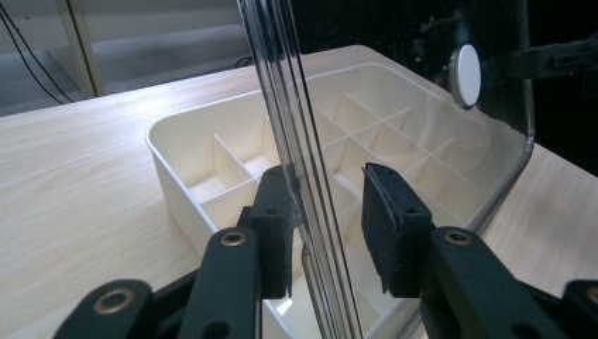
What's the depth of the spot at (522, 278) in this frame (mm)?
approximately 282 millimetres
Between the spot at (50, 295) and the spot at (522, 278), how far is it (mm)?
approximately 379 millimetres
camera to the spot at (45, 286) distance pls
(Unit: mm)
approximately 201 millimetres
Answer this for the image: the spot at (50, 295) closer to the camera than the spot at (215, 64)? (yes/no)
yes
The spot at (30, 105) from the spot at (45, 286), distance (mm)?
approximately 1403 millimetres
